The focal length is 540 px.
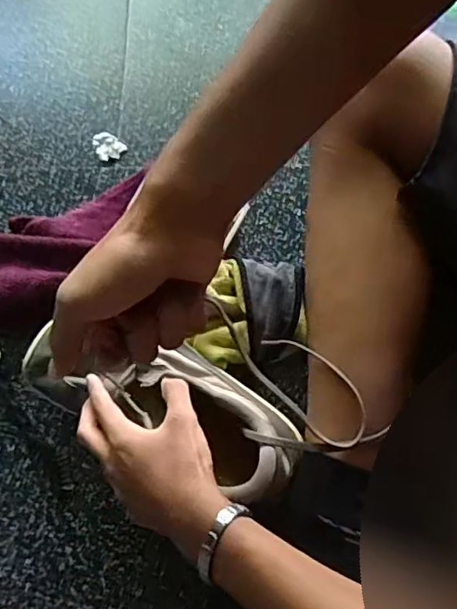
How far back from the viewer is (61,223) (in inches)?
22.71

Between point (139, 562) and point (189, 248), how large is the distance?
1.140 ft

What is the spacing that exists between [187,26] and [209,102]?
2.100ft

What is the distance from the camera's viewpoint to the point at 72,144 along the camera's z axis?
2.683 feet

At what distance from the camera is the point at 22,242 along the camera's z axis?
1.886 feet

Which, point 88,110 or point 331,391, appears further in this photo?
point 88,110

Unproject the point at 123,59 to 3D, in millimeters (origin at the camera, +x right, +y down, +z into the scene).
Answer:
(-158, -372, 844)

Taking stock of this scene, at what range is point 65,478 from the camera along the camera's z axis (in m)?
0.542

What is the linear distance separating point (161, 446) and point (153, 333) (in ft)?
0.402

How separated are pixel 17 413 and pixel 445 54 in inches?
20.55

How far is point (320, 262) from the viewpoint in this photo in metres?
0.475

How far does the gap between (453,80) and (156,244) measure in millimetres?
304

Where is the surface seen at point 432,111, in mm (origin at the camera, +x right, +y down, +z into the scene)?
(160, -150, 419)

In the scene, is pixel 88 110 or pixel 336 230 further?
pixel 88 110

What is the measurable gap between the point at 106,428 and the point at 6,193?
0.317 metres

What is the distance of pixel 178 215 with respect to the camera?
0.995 ft

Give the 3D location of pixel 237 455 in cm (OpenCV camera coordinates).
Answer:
(1.0, 14.3, 51.2)

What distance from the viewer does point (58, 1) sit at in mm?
877

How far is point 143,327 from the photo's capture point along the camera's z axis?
341 millimetres

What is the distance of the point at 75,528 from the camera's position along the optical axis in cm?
53.2
